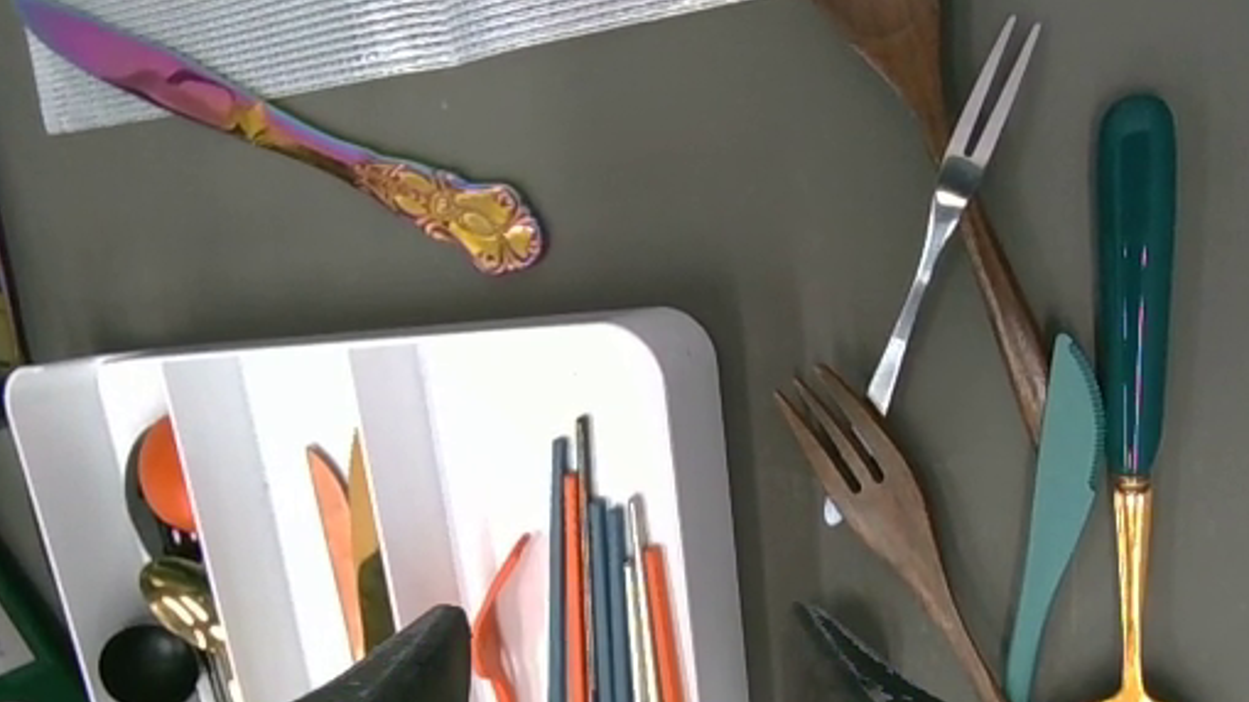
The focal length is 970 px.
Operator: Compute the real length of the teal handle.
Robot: 83 mm.
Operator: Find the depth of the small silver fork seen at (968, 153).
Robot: 220 mm.
